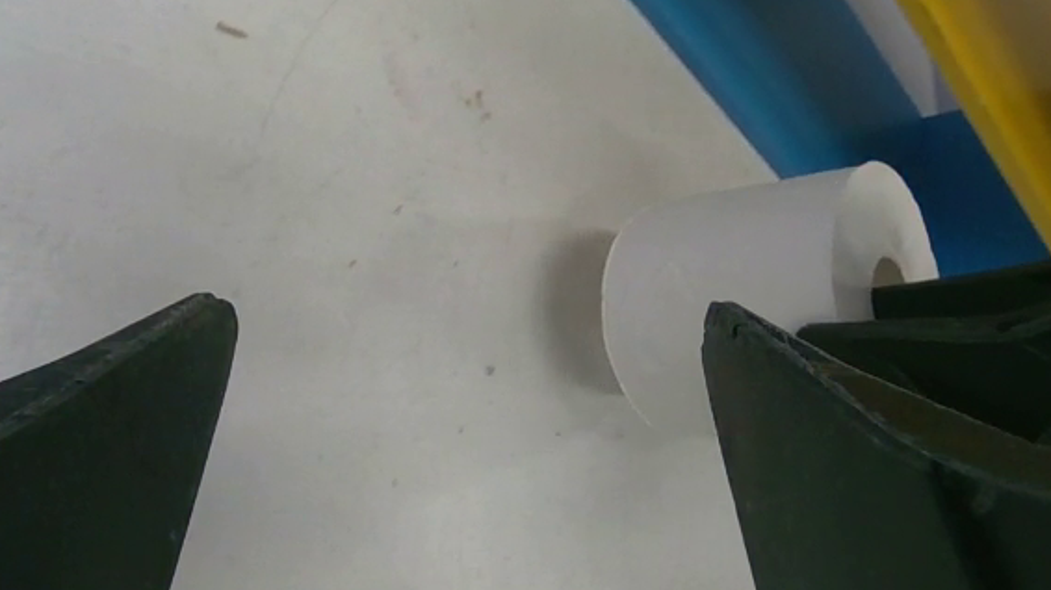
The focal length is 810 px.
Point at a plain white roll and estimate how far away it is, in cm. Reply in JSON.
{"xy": [788, 245], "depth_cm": 29.1}
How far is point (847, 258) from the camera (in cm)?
28.8
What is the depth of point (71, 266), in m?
0.265
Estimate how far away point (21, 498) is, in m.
0.084
